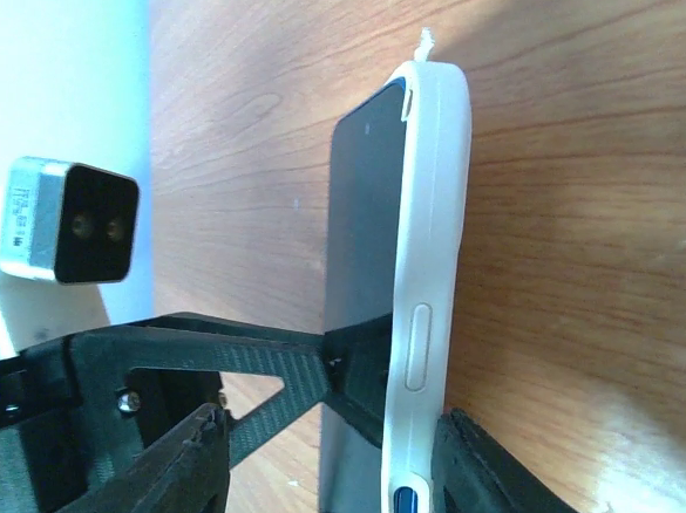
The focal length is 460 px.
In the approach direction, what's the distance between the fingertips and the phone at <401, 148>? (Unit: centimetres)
2.3
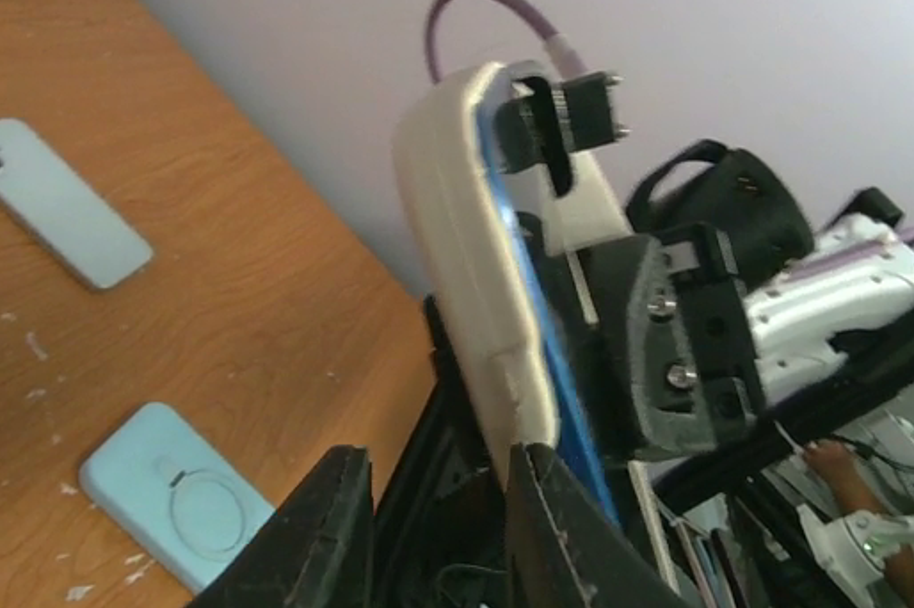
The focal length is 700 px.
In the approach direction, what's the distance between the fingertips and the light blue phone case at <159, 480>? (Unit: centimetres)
23.0
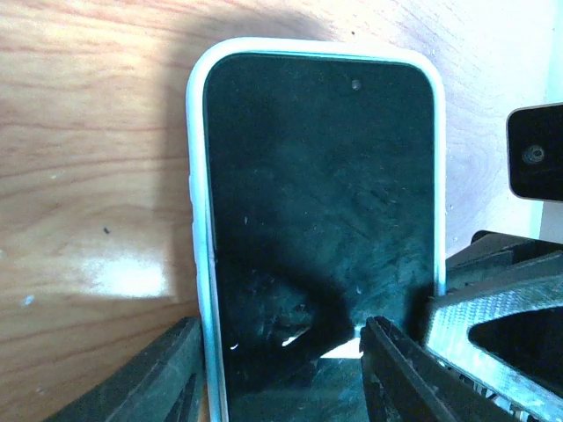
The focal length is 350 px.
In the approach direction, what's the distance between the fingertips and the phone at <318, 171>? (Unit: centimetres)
2.0
